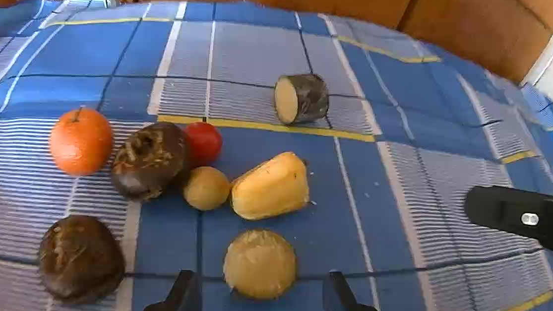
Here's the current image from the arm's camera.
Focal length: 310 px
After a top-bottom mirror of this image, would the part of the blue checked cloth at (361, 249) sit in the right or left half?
Right
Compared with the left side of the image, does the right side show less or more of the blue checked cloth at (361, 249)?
More
